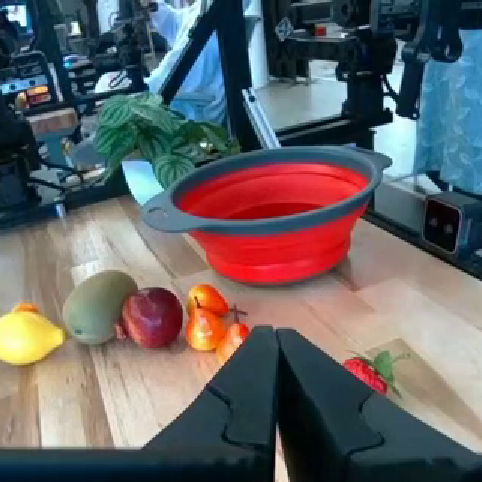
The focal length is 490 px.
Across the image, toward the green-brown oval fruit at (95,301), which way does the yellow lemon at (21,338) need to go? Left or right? right
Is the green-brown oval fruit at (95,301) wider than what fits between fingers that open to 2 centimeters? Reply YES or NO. YES
